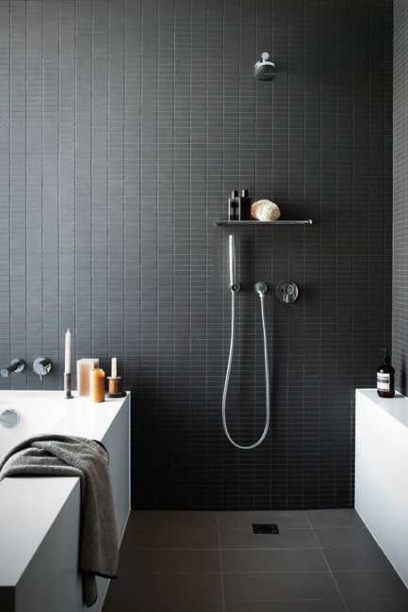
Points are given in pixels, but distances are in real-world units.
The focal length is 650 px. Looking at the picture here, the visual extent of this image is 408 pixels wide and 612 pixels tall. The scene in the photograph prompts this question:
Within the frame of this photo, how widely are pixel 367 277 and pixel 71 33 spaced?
6.57ft

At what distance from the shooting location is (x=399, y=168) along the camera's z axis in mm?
3359

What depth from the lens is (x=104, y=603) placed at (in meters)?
2.58

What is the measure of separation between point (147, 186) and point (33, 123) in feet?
2.21

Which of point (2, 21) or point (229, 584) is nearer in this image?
point (229, 584)

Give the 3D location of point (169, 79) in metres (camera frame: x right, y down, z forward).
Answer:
(-0.18, -1.18, 3.40)

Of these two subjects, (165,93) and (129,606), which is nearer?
(129,606)

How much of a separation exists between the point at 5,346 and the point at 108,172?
41.8 inches

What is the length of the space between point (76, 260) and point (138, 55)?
43.9 inches

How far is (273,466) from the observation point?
3.50 metres

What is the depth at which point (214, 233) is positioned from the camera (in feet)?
11.3

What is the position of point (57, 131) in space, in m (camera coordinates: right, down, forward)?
(-0.76, -0.91, 3.39)

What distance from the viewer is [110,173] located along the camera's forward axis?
341 centimetres

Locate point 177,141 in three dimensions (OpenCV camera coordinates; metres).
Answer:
(-0.14, -0.86, 3.41)

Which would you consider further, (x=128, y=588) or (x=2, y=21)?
(x=2, y=21)

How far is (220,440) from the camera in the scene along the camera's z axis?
349cm

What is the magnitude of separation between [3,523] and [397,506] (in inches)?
70.3

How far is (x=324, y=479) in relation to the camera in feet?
11.5

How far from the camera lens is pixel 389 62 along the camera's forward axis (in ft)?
11.2

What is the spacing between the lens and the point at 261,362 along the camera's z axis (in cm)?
346

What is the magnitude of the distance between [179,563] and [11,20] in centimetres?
282
